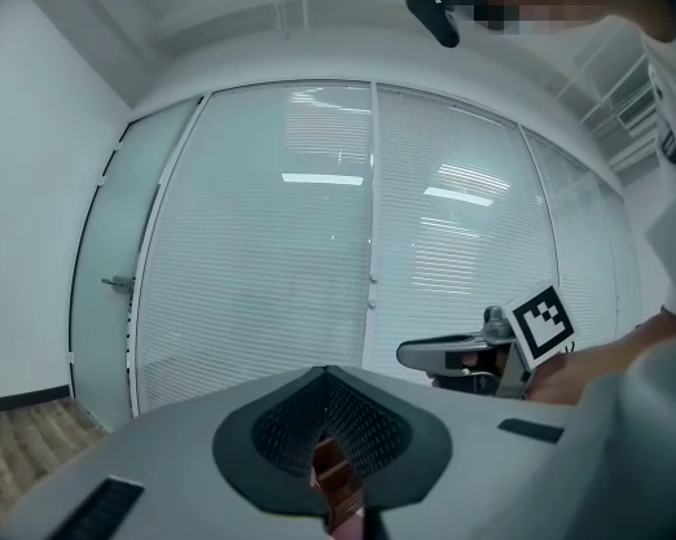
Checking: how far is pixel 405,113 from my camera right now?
That's 911 mm.

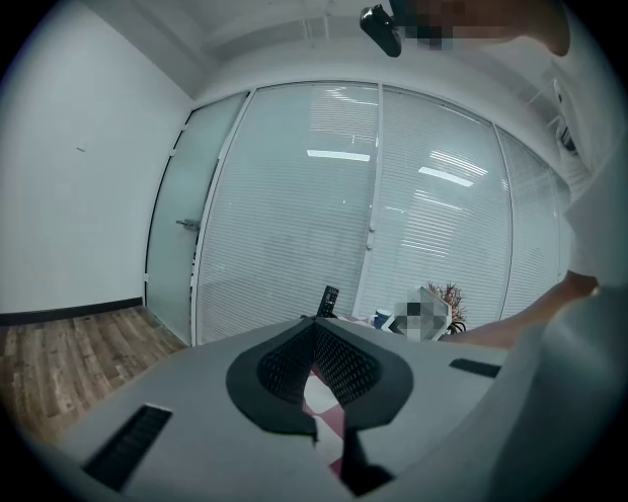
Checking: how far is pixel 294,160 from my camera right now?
That's 865 mm.

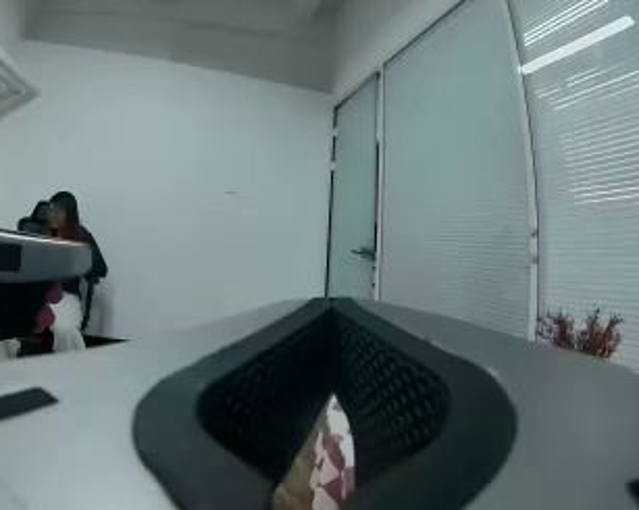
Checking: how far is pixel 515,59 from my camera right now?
That's 988 mm.

